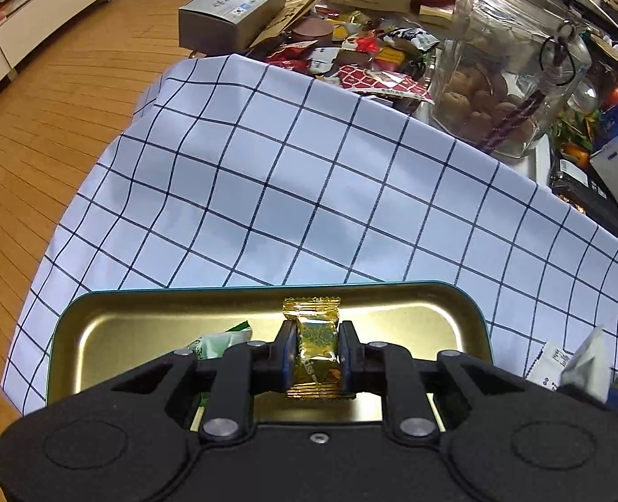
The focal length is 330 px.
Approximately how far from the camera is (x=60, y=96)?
0.828 metres

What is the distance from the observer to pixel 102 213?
0.270 meters

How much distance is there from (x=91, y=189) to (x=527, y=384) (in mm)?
351

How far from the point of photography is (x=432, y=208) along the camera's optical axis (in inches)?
9.94

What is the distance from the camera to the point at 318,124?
0.827 feet

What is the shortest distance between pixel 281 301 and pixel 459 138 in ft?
0.732

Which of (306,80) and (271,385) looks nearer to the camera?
(271,385)

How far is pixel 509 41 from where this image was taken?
181 mm

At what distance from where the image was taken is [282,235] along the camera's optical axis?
0.255 meters

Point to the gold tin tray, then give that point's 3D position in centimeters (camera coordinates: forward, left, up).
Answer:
(107, 331), at (22.3, 15.9, -6.3)

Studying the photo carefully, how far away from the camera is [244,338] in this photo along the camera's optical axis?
21.4cm

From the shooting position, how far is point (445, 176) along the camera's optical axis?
0.814 feet

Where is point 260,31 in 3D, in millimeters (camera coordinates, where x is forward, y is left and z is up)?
(318, 57, 249)

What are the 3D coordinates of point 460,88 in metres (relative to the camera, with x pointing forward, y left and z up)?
(0.255, -0.136, 0.148)

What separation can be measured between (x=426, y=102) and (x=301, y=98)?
0.127 metres

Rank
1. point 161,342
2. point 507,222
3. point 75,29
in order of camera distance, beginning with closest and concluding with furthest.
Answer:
point 161,342, point 507,222, point 75,29

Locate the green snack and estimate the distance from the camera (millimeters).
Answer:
(216, 341), 202 millimeters

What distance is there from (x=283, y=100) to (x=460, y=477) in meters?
0.267

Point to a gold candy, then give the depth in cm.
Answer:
(315, 348), 14.2 cm

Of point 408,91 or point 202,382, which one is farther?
point 408,91
